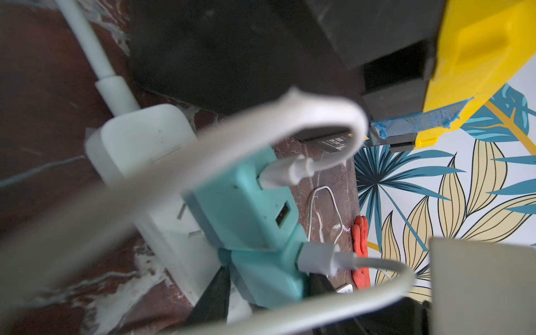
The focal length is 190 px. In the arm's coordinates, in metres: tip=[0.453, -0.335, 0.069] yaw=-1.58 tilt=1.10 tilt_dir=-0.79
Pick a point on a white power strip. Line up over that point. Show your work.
White power strip: pixel (138, 145)
Spot straight below the gripper: (267, 273)
Offset right in the image ≈ -0.053 m
Offset up in the image ≈ 0.056 m
Image right, in the arm's axes = (cos(yaw), sin(yaw)) = (cos(-1.58), sin(-1.58)) = (-0.009, -1.000)
Image up, in the arm's axes = (-sin(yaw), cos(yaw)) = (1.000, -0.009)
Move = offset right × image right + offset up × image up = -0.053 × (-0.009, -1.000) + 0.056 × (1.000, -0.009) = (0.056, 0.052) m
Target = tip + move = (0.453, -0.335) + (0.056, 0.052) = (0.509, -0.283) m
Distance to move = √(0.056² + 0.052²) = 0.076 m
Lined up before the move (within 0.02 m)? 0.076 ≥ 0.02, so no
